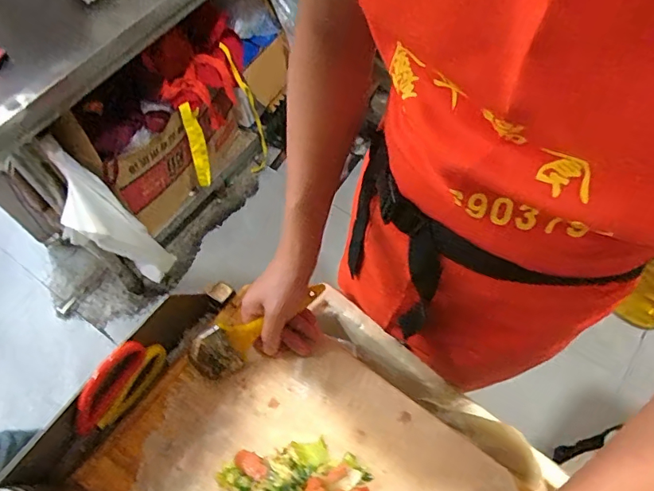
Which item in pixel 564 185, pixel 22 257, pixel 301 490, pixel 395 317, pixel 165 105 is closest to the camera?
pixel 564 185

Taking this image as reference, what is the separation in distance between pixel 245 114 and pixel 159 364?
108.8 cm

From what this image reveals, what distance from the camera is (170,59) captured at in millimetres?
1189

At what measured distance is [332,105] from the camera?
1.566 ft

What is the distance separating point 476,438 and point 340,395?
0.290 m

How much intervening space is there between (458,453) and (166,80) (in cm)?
109.2

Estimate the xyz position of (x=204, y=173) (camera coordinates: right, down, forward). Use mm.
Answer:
(-346, -200, 1301)

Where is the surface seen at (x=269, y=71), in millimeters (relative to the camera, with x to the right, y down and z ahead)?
(-173, -506, 1396)

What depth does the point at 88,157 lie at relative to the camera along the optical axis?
101.6 cm

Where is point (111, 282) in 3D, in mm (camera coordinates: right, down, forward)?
(-665, 117, 1379)

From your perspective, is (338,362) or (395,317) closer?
(338,362)

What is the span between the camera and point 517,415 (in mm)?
1356

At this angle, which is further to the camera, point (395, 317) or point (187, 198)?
point (187, 198)

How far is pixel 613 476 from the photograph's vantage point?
0.299m

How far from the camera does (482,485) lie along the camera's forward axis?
1.533ft

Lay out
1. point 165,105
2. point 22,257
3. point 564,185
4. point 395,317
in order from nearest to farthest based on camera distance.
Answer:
point 564,185 < point 395,317 < point 165,105 < point 22,257

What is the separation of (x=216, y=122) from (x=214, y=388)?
37.82 inches

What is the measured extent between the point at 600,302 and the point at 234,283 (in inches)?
48.46

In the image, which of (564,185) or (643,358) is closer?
(564,185)

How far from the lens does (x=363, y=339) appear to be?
75.6cm

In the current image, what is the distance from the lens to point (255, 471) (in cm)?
45.3

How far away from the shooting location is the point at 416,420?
504mm

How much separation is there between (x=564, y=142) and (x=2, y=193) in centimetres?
135.2
